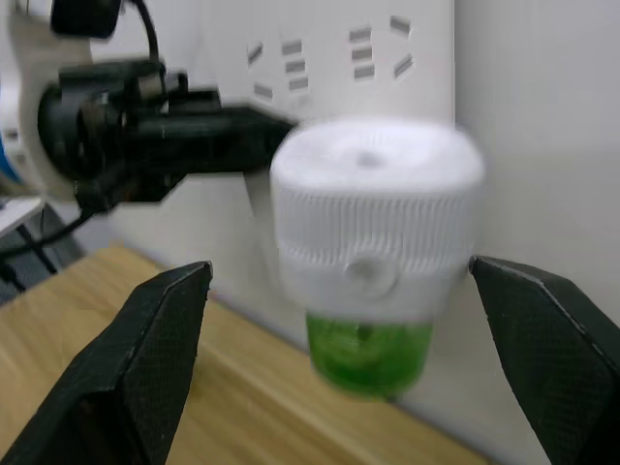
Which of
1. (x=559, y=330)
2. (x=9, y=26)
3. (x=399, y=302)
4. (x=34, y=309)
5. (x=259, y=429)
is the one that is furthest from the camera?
(x=34, y=309)

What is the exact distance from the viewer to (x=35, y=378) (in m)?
0.380

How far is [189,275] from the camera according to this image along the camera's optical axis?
8.8 cm

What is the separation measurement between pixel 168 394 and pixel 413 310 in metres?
0.059

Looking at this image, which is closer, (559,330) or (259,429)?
(559,330)

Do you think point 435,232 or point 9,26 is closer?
point 435,232

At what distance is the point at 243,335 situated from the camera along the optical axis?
1.227 feet

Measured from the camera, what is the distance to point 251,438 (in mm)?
296

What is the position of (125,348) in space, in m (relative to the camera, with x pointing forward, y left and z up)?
(0.063, 0.031, -0.020)

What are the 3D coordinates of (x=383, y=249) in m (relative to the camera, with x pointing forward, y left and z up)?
(0.089, -0.017, -0.004)

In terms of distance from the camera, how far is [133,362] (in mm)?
61

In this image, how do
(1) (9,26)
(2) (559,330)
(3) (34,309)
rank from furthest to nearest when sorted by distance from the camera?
1. (3) (34,309)
2. (1) (9,26)
3. (2) (559,330)

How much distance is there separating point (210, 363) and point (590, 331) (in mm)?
343

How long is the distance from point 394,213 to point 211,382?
311 mm

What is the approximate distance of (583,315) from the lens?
66 millimetres

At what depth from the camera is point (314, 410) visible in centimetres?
30.4

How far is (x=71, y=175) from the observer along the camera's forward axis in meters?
0.150

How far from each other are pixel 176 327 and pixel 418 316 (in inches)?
2.31

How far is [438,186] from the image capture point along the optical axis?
0.275 ft

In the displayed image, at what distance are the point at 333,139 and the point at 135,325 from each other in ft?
0.223

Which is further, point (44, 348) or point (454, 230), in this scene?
point (44, 348)

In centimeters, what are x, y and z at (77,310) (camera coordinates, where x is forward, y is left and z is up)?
(44.4, 27.6, -9.5)
